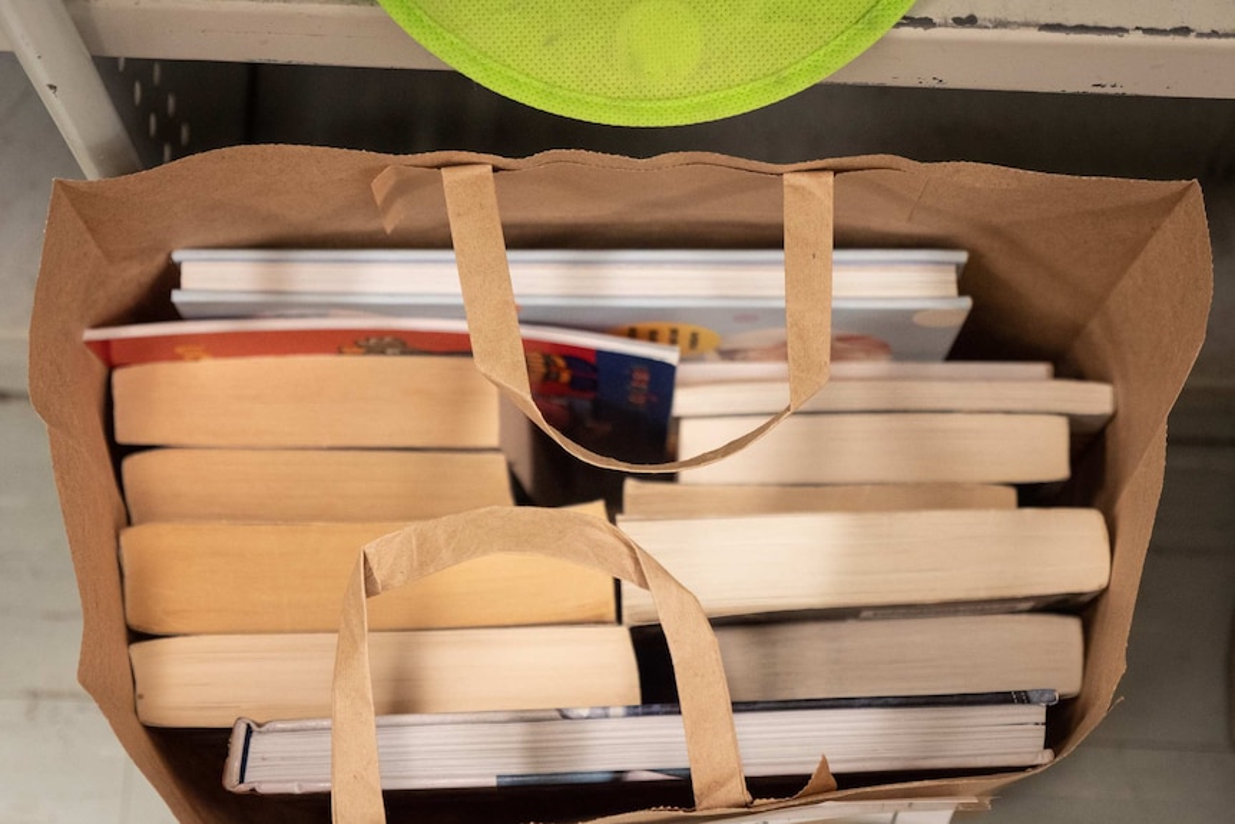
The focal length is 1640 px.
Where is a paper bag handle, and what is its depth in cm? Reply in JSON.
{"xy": [503, 311], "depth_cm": 44.5}
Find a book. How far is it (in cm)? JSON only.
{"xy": [654, 743], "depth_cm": 45.4}
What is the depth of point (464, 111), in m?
0.64
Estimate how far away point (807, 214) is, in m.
0.45
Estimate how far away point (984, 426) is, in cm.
48.7
